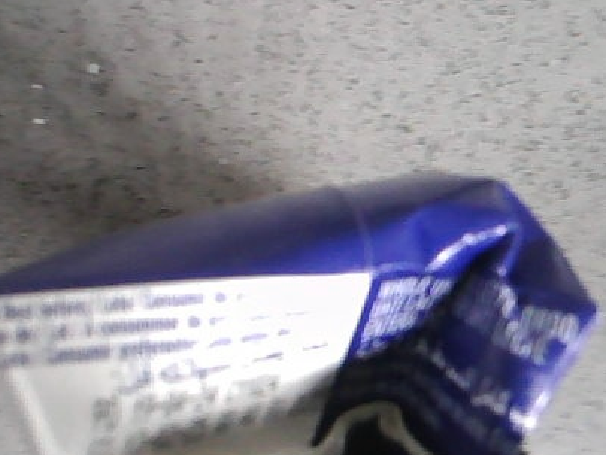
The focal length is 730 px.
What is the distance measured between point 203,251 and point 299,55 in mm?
240

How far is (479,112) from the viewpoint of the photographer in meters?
0.302

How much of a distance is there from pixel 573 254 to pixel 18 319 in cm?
27.5

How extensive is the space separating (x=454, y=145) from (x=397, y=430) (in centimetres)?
22.6

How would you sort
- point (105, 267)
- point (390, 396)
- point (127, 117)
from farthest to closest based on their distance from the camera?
point (127, 117)
point (390, 396)
point (105, 267)

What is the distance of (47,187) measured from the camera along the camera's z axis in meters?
0.281

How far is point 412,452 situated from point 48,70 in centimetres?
24.6

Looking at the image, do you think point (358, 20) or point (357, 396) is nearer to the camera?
point (357, 396)

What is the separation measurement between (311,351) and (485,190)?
0.027 metres

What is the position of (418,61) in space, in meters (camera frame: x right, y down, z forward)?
(0.047, -0.068, 0.301)

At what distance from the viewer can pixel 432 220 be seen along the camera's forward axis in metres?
0.076

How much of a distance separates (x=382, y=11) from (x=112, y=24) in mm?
108

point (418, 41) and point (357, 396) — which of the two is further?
point (418, 41)

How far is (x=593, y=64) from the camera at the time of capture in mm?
308

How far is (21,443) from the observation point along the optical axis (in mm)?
273

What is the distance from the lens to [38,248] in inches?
11.01

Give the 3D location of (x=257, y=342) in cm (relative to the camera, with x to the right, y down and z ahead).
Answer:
(-0.4, 1.1, 7.1)

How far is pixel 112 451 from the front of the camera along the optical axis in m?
0.071

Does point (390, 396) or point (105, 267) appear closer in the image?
point (105, 267)

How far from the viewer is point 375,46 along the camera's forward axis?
30.0 cm

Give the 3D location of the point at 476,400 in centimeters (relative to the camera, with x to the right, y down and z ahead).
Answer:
(1.8, 1.8, 7.6)

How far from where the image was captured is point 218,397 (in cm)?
7.3

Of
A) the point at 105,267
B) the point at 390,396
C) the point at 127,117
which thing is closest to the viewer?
the point at 105,267
